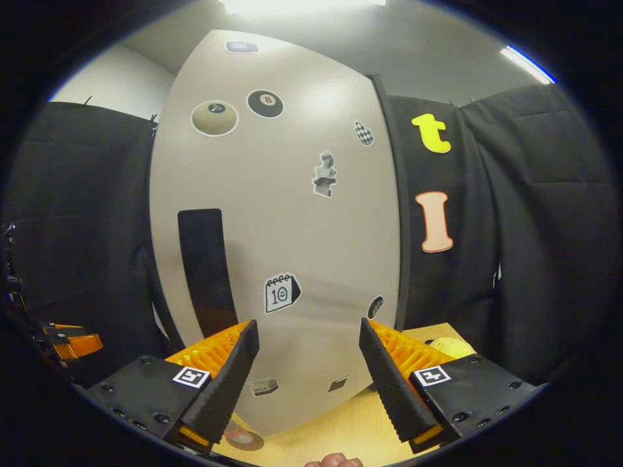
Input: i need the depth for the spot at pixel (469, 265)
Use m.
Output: About 0.799 meters from the camera.
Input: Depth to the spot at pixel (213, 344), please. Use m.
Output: Around 0.099 meters.
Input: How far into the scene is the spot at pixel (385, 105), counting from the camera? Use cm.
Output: It's 31.7 centimeters away.
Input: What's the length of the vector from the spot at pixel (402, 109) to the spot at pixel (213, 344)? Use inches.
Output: Around 49.5 inches, point to point.
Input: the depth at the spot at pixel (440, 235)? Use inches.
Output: Around 32.9 inches.
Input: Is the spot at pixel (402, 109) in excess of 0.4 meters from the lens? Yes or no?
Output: Yes
